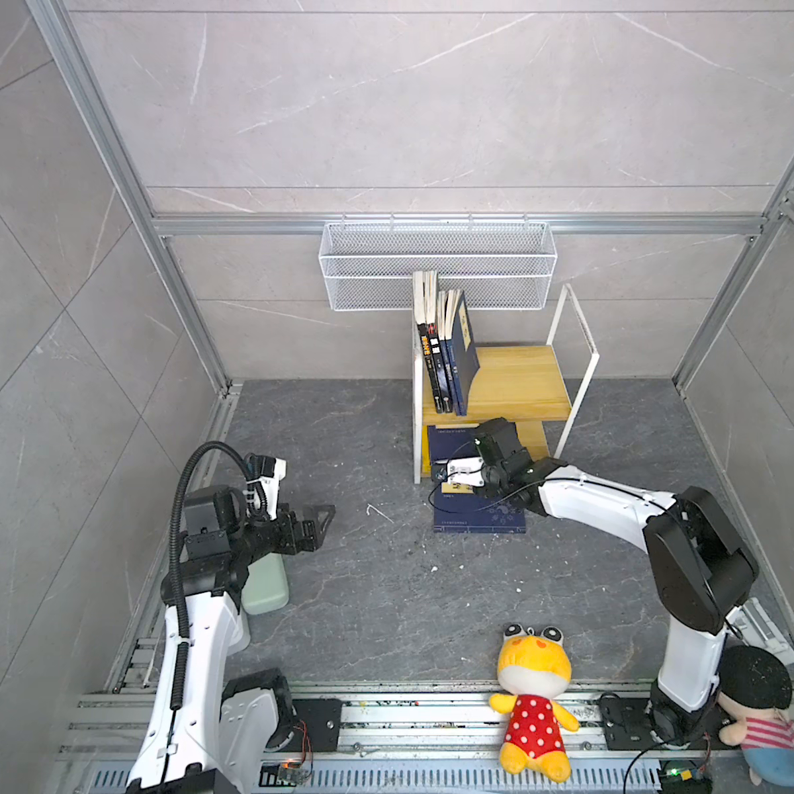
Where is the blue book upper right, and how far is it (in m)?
(447, 300), 0.816 m
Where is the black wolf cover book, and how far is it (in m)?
(437, 352), 0.777 m
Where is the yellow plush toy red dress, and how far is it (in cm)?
(533, 666), 73.6 cm
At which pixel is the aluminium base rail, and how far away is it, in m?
(399, 740), 0.741 m
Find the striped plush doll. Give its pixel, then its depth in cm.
(773, 746), 67.8 cm
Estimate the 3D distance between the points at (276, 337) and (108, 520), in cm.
54.2
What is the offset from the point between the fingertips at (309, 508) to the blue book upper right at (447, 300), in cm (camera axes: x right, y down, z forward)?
23.1, -35.0, 1.3
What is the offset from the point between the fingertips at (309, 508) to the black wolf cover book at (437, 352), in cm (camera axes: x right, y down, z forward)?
21.3, -25.6, -2.5
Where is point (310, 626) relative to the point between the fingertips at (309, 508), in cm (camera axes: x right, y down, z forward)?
-0.9, 21.6, 4.5
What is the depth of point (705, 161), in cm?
87.8
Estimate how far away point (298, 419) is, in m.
1.159
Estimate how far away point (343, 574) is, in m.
0.907
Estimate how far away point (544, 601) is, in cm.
87.5
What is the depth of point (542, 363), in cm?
97.5
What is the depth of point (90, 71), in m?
0.757
